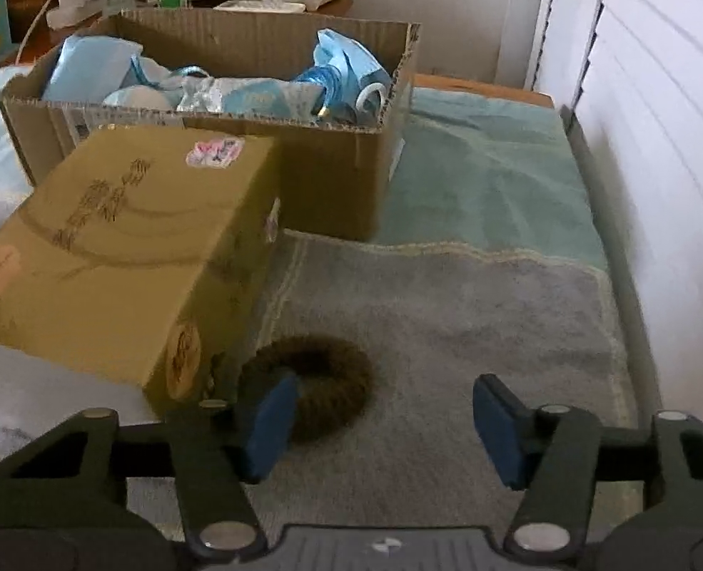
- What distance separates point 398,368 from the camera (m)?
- 0.194 metres.
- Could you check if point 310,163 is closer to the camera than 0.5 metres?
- Yes.
